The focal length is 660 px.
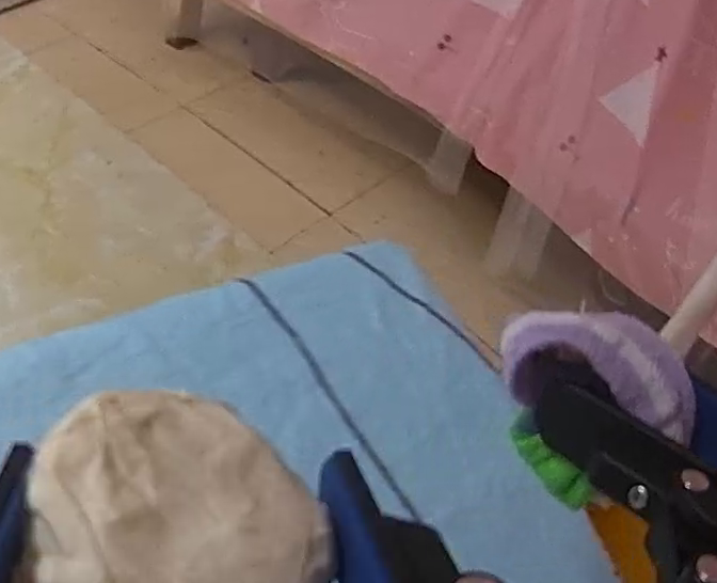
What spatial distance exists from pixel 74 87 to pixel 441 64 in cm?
95.3

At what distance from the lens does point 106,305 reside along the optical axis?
45.69 inches

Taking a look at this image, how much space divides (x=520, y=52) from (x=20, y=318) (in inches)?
42.64

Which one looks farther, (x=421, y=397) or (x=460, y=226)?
(x=460, y=226)

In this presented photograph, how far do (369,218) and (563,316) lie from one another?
52.86 inches

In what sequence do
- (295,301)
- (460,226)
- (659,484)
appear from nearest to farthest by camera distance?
1. (659,484)
2. (295,301)
3. (460,226)

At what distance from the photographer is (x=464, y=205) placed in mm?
1596

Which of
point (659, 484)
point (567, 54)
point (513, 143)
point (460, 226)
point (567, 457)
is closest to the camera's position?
point (659, 484)

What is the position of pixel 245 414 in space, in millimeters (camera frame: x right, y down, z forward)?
(-44, 49, 254)

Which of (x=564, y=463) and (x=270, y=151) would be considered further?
(x=270, y=151)

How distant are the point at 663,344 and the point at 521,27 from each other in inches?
46.35

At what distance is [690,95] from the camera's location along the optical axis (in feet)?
3.470

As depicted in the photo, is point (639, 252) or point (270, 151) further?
point (270, 151)

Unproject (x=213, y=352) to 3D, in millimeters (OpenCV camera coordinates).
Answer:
(-60, 25, 268)

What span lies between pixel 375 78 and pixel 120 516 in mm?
1420

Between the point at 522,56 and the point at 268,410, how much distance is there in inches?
44.70

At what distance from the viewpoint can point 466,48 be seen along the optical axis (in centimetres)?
126.4

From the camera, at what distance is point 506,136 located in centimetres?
127.6

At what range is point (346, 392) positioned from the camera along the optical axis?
27.3cm

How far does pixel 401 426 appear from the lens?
26.9cm

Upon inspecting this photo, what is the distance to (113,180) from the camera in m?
1.375

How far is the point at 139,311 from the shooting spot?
271 mm

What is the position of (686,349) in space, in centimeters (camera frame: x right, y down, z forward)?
(33.0, 5.2, 59.1)
